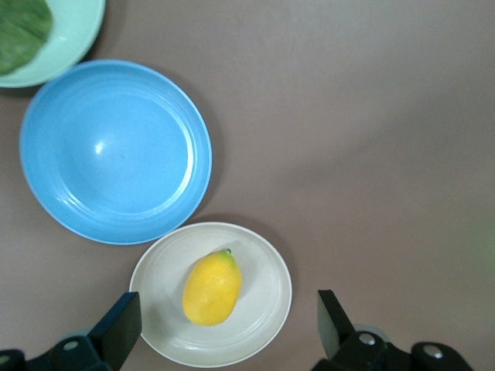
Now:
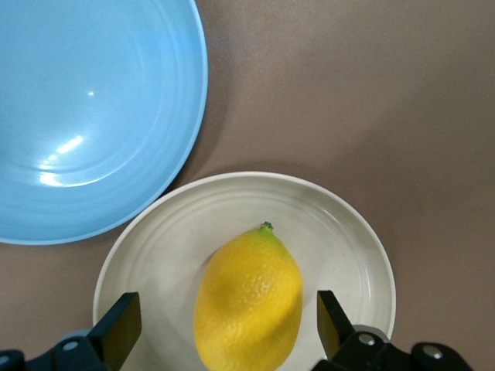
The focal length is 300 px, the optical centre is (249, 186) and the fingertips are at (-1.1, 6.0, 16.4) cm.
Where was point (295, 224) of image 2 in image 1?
[245, 250]
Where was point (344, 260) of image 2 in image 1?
[269, 273]
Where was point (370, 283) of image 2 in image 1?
[280, 288]
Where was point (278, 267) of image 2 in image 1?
[229, 273]
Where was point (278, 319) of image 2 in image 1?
[225, 298]
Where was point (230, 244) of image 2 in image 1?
[208, 258]
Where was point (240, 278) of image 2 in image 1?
[210, 276]
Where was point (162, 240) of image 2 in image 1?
[172, 250]
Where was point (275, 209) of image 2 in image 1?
[235, 241]
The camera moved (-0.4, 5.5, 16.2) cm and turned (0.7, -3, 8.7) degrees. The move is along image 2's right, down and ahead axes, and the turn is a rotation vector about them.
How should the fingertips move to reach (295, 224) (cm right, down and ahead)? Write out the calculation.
Match in image 1: (245, 250)
Lens distortion: small
With the camera's turn undone = (245, 250) rotated by (-0.7, 3, -8.7) degrees = (271, 253)
Shift in y = 253 - 224 = 29 px
Pixels from centre = 253 - 186 = 67 px
Depth = (focal length * move down - pixels from centre * move ahead) / shift = (300 * 5.5 - 67 * 16.2) / 29 = (1650 - 1085.4) / 29 = 564.6 / 29 = 19.5 cm
Right of the camera = (x - centre x) * depth / focal length = (295 - 249) * 19.5 / 300 = 3.0 cm
Down from the camera = (y - centre y) * depth / focal length = (224 - 186) * 19.5 / 300 = 2.5 cm
Offset = (right, down, depth) - fingertips = (3.0, 2.5, 19.5) - (-1.1, 6.0, 16.4) = (4.1, -3.5, 3.1) cm
Between the fingers? no
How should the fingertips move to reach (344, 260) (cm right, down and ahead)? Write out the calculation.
Match in image 1: (269, 273)
Lens distortion: small
With the camera's turn undone = (269, 273) rotated by (-0.7, 3, -8.7) degrees = (298, 272)
Shift in x = 298 - 344 = -46 px
Pixels from centre = 298 - 249 = 49 px
Depth = (focal length * move right - pixels from centre * move ahead) / shift = (300 * (-0.4) - 49 * 16.2) / (-46) = (-120 - 793.8) / (-46) = -913.8 / (-46) = 19.9 cm
Right of the camera = (x - centre x) * depth / focal length = (344 - 249) * 19.9 / 300 = 6.3 cm
Down from the camera = (y - centre y) * depth / focal length = (260 - 186) * 19.9 / 300 = 4.9 cm
Offset = (right, down, depth) - fingertips = (6.3, 4.9, 19.9) - (-1.1, 6.0, 16.4) = (7.4, -1.1, 3.5) cm
Between the fingers? no
